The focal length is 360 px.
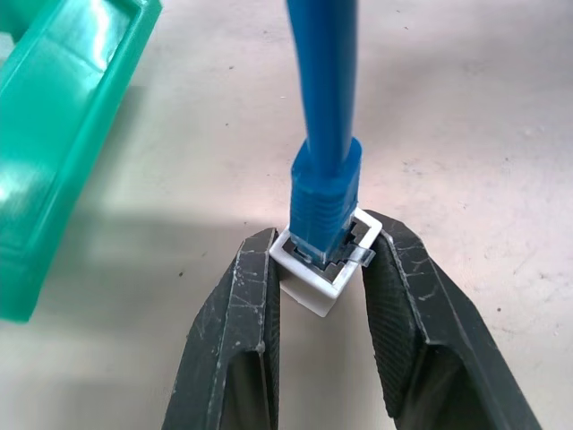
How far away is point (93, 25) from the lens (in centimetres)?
11.6

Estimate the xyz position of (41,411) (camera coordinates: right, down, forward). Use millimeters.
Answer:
(-66, 53, 93)

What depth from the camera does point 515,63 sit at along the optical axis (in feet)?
0.469

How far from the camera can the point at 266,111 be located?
0.139 metres

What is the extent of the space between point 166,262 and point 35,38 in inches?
3.01

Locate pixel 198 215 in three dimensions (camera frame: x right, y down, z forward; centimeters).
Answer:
(-2.9, 0.0, 11.9)

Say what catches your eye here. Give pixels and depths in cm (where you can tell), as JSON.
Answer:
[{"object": "white coupler", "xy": [309, 272], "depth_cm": 7.9}, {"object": "blue cable", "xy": [324, 116]}]

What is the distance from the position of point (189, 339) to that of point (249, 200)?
0.065m

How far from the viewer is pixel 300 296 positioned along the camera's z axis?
88mm

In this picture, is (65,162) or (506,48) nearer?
(65,162)

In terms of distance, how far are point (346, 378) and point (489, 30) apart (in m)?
0.157

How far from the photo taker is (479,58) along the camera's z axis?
0.145 m

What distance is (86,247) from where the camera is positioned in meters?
0.115

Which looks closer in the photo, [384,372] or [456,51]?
[384,372]

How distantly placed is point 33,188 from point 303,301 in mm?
76

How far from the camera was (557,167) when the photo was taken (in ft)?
0.394

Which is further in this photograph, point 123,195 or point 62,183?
point 123,195

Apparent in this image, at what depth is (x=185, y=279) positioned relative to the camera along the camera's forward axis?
0.108 m
